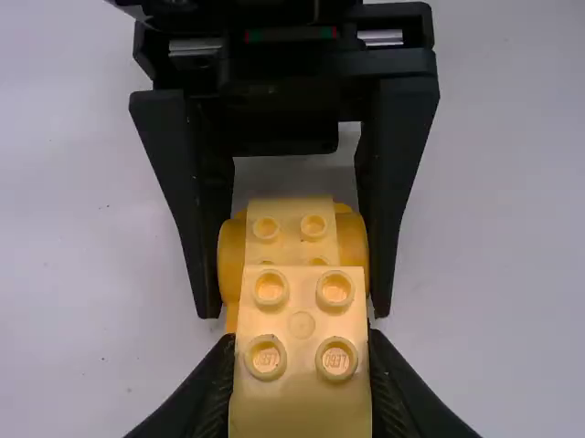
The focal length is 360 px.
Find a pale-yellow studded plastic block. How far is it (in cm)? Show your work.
Position in the image: (302, 380)
Edge pixels: (236, 351), (366, 351)
Span in pixels = 366 − 236 = 130 px
Real span ≈ 3.1 cm
Depth = focal length × real span ÷ span in pixels = 360 × 3.1 ÷ 130 = 8.6 cm
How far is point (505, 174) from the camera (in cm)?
18.1
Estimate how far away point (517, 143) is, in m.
0.192
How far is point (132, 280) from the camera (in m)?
0.160
